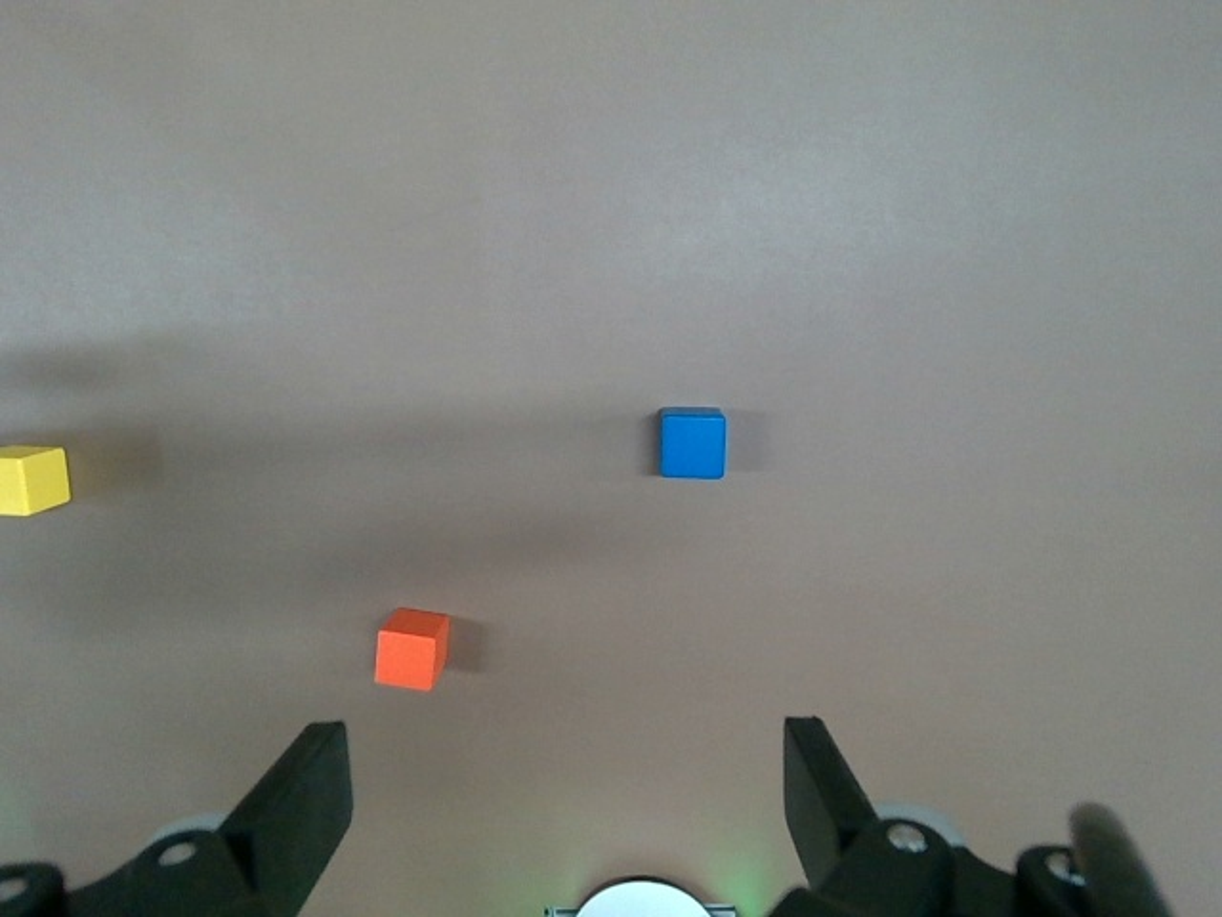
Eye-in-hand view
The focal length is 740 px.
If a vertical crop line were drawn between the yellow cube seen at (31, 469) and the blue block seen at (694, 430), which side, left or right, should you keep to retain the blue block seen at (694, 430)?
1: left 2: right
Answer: 2
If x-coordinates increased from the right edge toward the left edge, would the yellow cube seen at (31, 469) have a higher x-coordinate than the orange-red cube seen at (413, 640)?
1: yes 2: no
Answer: 1
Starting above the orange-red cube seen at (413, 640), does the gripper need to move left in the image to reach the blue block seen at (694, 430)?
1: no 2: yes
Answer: 1
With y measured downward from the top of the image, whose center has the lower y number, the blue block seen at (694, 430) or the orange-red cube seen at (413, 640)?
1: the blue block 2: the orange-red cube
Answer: 1
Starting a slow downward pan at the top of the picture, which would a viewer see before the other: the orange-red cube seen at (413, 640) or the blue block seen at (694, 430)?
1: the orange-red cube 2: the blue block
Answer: 2
